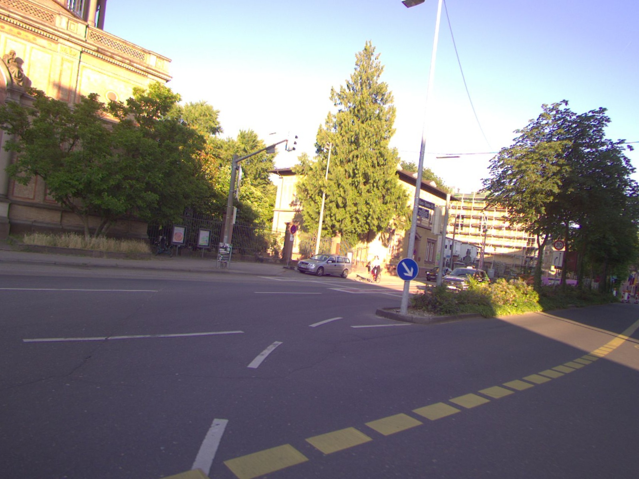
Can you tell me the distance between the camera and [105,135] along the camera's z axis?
1912 centimetres

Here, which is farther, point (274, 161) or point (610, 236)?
point (274, 161)

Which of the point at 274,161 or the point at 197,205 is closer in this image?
the point at 197,205

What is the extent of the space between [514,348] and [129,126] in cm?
1949

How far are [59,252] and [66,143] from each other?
494 cm

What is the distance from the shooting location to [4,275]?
10024 millimetres

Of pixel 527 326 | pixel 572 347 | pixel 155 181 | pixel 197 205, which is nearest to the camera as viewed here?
pixel 572 347

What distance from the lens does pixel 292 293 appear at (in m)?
13.4

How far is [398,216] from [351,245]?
516 cm

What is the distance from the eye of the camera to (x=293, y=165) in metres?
36.8

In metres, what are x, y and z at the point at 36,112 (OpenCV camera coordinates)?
(-12.47, -5.39, 18.04)

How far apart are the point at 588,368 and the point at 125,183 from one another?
781 inches

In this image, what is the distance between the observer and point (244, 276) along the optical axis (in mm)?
19766

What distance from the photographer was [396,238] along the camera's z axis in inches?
1655

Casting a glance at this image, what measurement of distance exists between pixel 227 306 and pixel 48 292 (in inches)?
137

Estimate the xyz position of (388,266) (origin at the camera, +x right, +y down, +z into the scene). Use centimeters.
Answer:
(712, 264, 4030)

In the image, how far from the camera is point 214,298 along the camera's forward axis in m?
9.89

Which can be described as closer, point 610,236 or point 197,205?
point 197,205

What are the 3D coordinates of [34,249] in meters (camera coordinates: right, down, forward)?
(-10.89, 0.39, 15.50)

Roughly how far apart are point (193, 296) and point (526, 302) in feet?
47.0

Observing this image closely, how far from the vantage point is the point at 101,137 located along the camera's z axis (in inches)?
672

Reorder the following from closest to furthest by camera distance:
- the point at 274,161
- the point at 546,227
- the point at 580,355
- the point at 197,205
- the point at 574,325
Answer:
the point at 580,355 → the point at 574,325 → the point at 546,227 → the point at 197,205 → the point at 274,161

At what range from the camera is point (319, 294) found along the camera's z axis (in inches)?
549
